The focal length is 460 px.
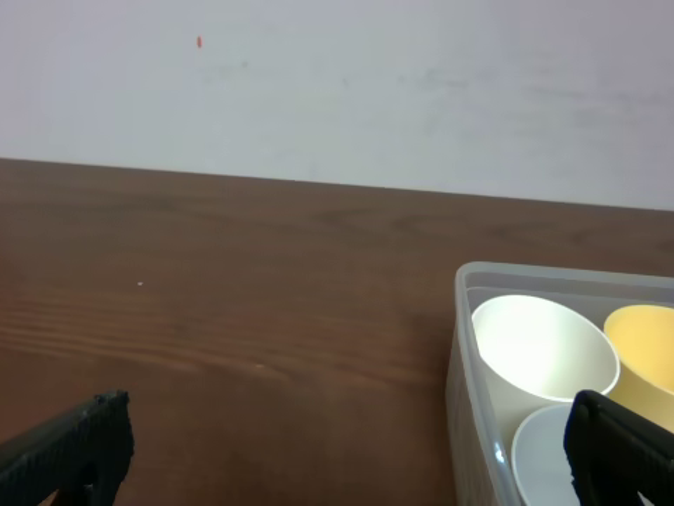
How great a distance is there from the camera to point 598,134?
0.546 metres

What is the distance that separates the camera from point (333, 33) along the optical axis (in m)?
0.504

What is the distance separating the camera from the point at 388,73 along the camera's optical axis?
0.521 m

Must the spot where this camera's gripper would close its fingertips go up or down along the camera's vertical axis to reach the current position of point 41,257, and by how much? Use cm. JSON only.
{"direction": "up", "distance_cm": 2.9}

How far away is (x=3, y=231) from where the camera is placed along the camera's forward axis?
463 mm

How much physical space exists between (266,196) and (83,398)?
0.327m

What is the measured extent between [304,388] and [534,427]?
157 millimetres

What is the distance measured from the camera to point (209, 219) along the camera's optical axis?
50.7 centimetres

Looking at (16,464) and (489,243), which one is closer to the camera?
(16,464)

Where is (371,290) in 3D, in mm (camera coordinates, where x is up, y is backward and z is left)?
(-34, -413, -31)

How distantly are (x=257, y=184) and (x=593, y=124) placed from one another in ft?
1.376

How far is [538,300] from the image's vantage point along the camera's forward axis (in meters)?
0.261

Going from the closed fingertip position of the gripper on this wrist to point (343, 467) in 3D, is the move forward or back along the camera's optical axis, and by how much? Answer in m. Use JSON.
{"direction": "forward", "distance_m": 0.169}

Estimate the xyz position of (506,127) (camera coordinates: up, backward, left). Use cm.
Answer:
(15.2, -54.6, -20.4)

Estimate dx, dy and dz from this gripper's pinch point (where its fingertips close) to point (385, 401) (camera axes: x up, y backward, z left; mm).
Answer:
(-66, -212, -33)

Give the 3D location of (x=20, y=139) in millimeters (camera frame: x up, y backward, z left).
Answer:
(151, -608, 422)

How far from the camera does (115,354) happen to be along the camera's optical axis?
1.080 ft

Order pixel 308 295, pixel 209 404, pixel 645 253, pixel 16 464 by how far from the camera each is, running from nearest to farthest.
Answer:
1. pixel 16 464
2. pixel 209 404
3. pixel 308 295
4. pixel 645 253

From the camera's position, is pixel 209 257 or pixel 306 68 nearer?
pixel 209 257

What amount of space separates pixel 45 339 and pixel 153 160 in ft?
1.070

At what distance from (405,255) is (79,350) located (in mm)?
299

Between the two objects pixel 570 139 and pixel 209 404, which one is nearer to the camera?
pixel 209 404

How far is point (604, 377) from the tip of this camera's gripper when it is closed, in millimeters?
192

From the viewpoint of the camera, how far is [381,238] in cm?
49.4

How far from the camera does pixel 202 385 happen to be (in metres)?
0.310

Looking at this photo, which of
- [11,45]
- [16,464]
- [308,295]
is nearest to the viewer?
[16,464]

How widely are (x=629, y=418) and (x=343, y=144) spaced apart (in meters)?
0.518
